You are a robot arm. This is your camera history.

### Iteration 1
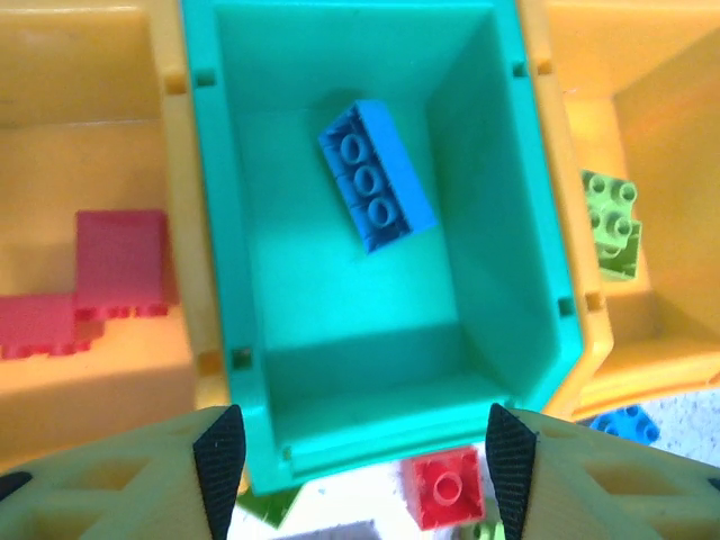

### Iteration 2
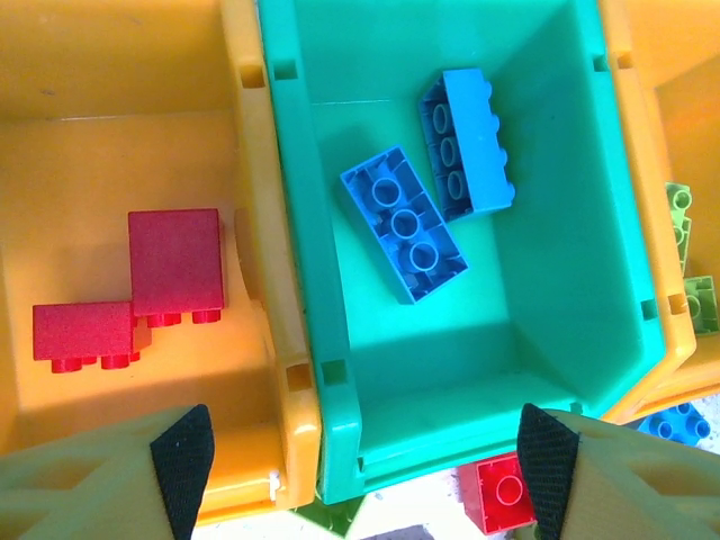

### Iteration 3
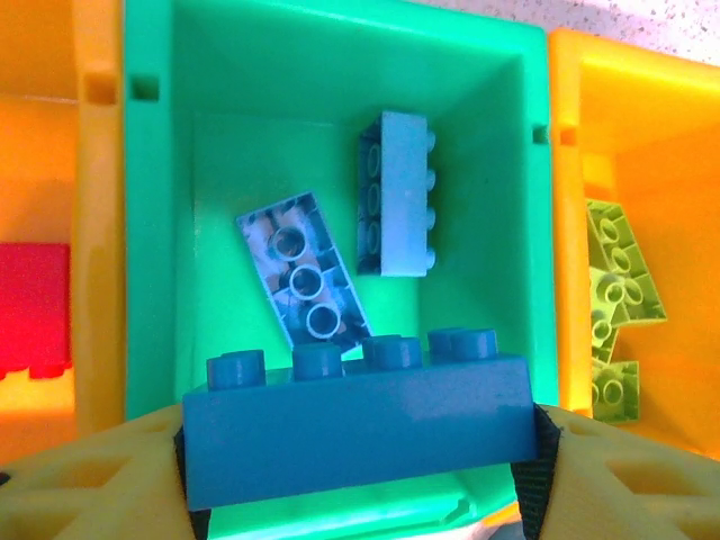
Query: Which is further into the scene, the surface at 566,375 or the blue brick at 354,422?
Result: The surface at 566,375.
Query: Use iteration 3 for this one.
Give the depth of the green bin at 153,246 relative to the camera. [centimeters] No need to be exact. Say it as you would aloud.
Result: Ten centimetres.
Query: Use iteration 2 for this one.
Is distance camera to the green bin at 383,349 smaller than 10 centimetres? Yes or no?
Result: No.
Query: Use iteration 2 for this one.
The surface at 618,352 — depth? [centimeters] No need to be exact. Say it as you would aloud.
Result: Sixteen centimetres.
